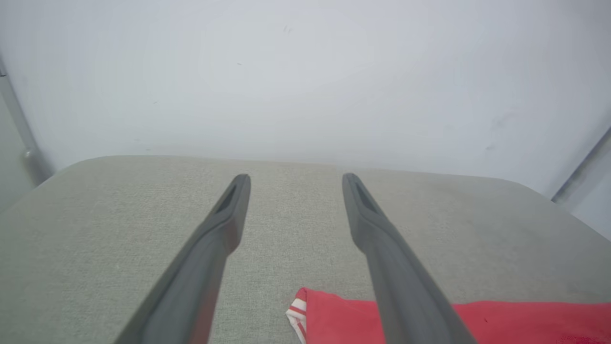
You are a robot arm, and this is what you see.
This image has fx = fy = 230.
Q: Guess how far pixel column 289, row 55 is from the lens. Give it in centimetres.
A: 57.2
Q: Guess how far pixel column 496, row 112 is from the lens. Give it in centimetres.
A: 74.0
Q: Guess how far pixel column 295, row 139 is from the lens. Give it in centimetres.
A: 69.0
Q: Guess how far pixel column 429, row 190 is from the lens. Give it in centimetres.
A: 48.9
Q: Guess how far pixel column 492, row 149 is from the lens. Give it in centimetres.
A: 81.7
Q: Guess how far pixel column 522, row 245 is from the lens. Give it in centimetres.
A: 37.7
